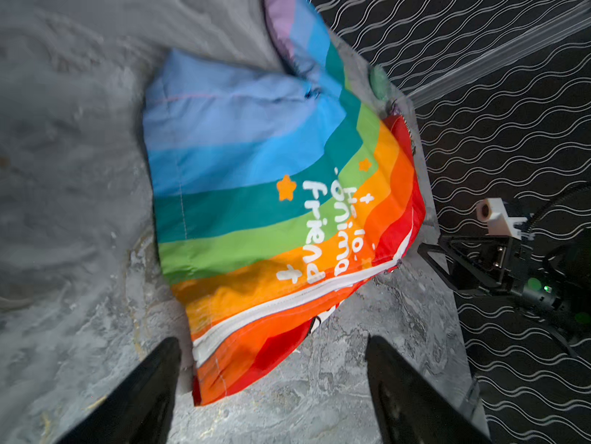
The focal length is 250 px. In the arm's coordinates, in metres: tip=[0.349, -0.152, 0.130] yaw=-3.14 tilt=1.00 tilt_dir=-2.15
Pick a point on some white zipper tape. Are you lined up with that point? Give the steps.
White zipper tape: at (292, 303)
Where the gripper would land, going straight down: (184, 331)
Error right in the picture ≈ 0.100 m
Error up in the picture ≈ 0.014 m
Picture right, in the arm's axes = (cos(yaw), sin(yaw)) = (cos(-3.14), sin(-3.14)) = (-1.000, -0.002)
Picture up, in the arm's axes = (-sin(yaw), cos(yaw)) = (0.002, -1.000)
Move = error right × picture right + error up × picture up = 0.100 × (-1.000, -0.002) + 0.014 × (0.002, -1.000) = (-0.100, -0.014) m
Goal = tip + move = (0.349, -0.152) + (-0.100, -0.014) = (0.249, -0.166) m
Distance to move = √((-0.100)² + (-0.014)²) = 0.101 m
Lined up (within 0.02 m)? 0.101 ≥ 0.02, so no
